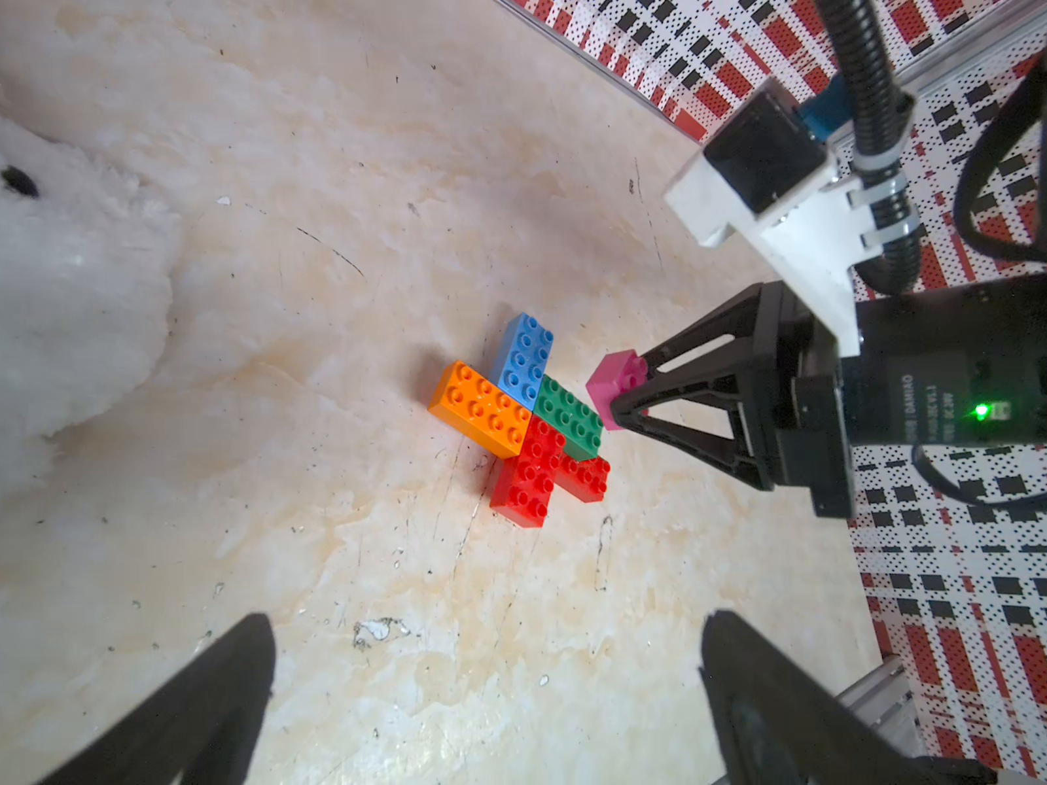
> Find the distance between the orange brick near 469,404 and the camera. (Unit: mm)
272
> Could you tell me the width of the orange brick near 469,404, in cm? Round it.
3
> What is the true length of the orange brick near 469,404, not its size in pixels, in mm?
65
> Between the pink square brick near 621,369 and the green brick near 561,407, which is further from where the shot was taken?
green brick
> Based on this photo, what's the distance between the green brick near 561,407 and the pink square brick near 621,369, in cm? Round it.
8
